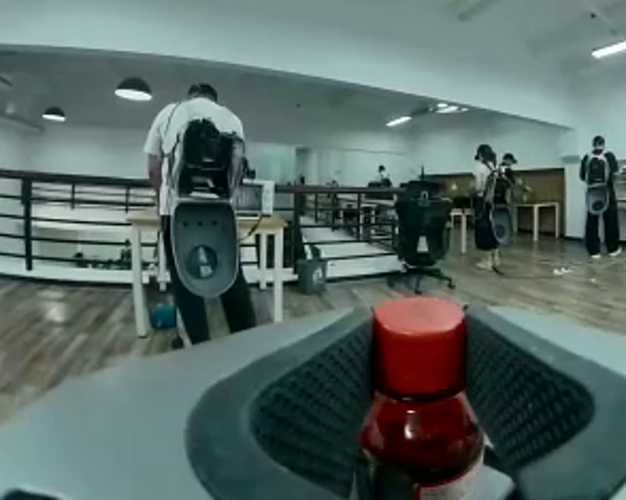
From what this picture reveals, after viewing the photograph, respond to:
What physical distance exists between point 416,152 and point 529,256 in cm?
254.3

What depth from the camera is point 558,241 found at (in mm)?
4582

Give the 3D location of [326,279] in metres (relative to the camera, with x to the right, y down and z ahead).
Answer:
(0.137, 0.308, 3.431)

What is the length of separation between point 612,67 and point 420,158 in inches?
148.55

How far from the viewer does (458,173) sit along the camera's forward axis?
16.801 ft

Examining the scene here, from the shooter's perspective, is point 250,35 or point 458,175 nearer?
point 250,35

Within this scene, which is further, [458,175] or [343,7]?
[458,175]

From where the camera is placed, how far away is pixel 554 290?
101.74 inches

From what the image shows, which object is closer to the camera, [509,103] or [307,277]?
[307,277]

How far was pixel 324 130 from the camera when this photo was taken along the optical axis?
5278 millimetres

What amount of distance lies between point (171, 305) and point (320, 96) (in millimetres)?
4229

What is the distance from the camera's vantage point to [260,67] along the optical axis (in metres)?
2.867

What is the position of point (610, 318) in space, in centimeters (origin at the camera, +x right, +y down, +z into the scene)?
(214.0, 68.2, 183.3)

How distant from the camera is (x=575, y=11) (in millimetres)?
2462

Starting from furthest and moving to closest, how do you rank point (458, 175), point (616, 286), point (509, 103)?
point (458, 175)
point (509, 103)
point (616, 286)

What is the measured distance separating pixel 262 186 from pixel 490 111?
3.322 m

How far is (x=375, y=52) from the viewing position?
10.131 feet

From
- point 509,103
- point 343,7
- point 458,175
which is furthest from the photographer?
point 458,175

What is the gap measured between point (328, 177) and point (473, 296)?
3.377m

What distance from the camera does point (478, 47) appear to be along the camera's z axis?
335.8cm

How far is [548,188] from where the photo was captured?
4834mm

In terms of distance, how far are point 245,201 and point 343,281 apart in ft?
4.545

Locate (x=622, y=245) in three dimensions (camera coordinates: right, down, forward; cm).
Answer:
(461.0, 25.7, 354.8)
